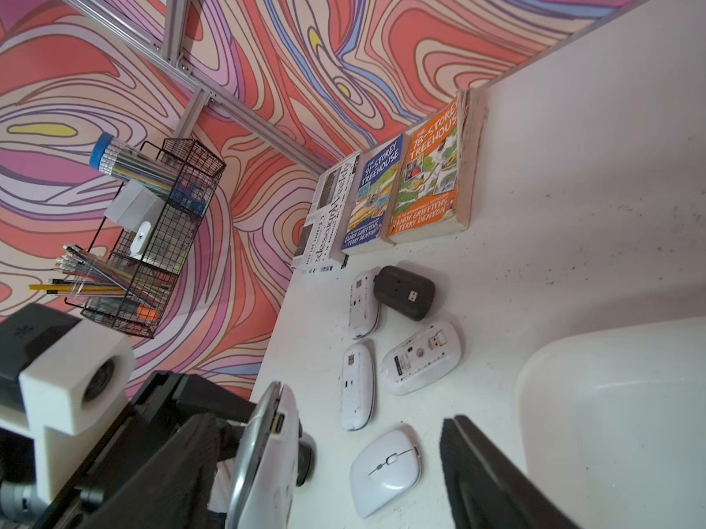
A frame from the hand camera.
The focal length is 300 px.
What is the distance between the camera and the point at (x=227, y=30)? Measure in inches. The point at (x=227, y=30) appears at a camera distance of 23.2 inches.
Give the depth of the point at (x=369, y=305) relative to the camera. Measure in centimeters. The camera sees the point at (x=369, y=305) at a depth of 46.7 centimeters.
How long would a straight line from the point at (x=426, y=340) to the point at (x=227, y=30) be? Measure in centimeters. A straight line from the point at (x=426, y=340) to the point at (x=227, y=30) would be 67.3 centimeters long.
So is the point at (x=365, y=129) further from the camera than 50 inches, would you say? No
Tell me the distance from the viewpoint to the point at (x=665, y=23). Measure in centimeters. The point at (x=665, y=23) appears at a camera distance of 31.5 centimeters.
